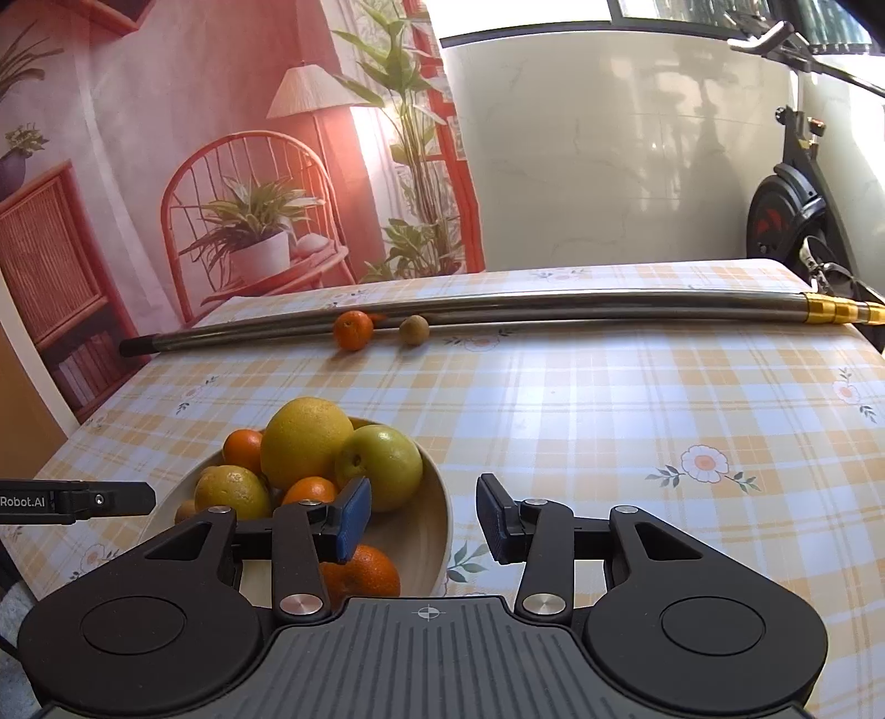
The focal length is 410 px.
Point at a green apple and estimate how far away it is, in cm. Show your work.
Pixel: (382, 465)
Edge pixels: (344, 440), (415, 492)
Size in the image = sqrt((415 - 344)**2 + (492 - 440)**2) = 88 px
Real size ~ 4.6 cm
Distance from the camera = focal length * real size / size in the image = 410 * 4.6 / 88 = 21.4 cm
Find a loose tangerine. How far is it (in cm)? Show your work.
Pixel: (353, 331)
Edge pixels: (332, 331), (373, 331)
Size in the image = 373 - 332 = 41 px
Real size ~ 3.9 cm
Distance from the camera = focal length * real size / size in the image = 410 * 3.9 / 41 = 39.0 cm
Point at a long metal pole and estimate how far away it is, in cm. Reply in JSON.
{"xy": [553, 305], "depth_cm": 35.1}
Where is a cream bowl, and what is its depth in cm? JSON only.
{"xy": [445, 520], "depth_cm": 18.4}
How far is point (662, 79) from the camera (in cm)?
88.5
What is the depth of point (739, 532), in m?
0.15
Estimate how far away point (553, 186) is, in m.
1.22
